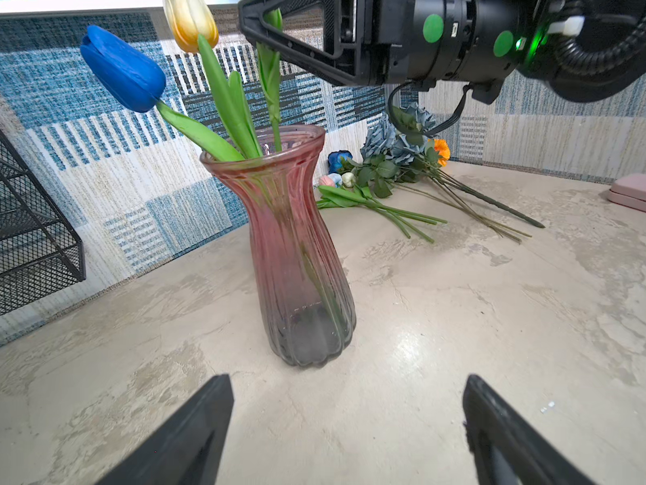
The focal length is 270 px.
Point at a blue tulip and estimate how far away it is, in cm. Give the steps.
Location: (126, 71)
Opposite edges: (106, 88), (133, 48)
Apparent size = √((133 − 106)² + (88 − 48)²) = 48 px
True size ≈ 2.9 cm
Distance = focal length × true size / apparent size = 270 × 2.9 / 48 = 16.3 cm
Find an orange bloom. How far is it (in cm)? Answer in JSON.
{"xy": [441, 147], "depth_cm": 66.6}
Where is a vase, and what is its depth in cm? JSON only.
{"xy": [307, 304], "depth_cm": 25.8}
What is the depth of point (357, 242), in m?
0.475
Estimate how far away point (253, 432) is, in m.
0.250
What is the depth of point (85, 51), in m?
0.159
